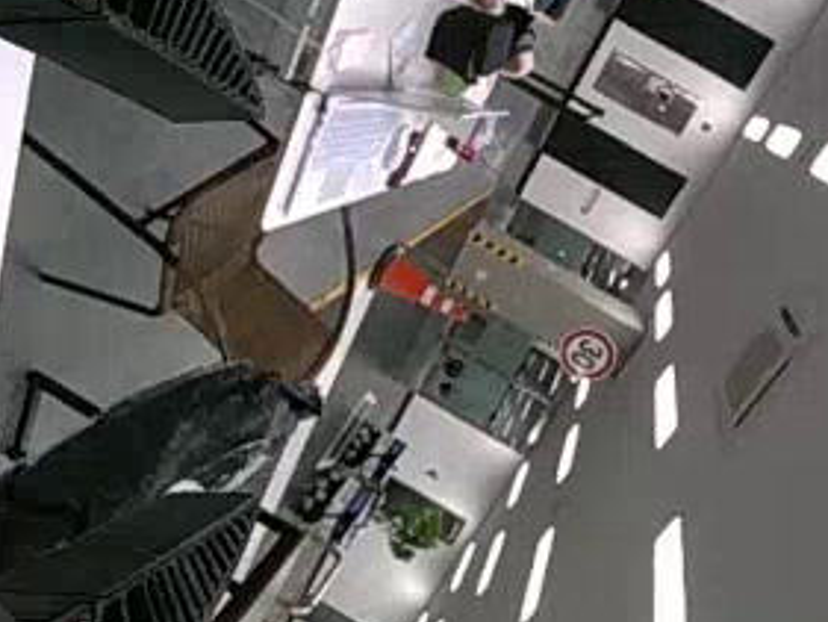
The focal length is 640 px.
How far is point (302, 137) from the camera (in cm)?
106.3
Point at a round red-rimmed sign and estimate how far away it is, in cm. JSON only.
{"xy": [587, 355], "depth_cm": 525.5}
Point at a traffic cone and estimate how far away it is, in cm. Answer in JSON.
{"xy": [419, 281], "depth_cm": 499.6}
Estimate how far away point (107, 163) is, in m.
1.73
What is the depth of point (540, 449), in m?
9.90
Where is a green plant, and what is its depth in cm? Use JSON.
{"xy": [416, 526], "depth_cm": 956.1}
